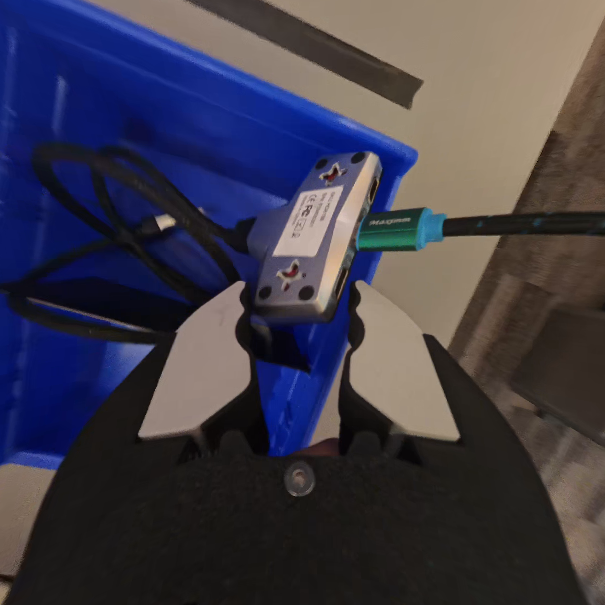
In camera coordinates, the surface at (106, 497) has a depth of 4.9 centimeters.
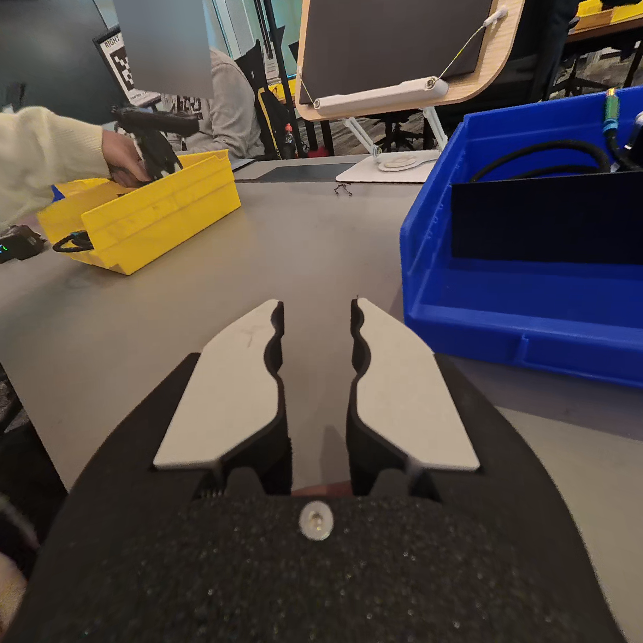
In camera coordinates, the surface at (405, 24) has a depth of 38.3 centimeters.
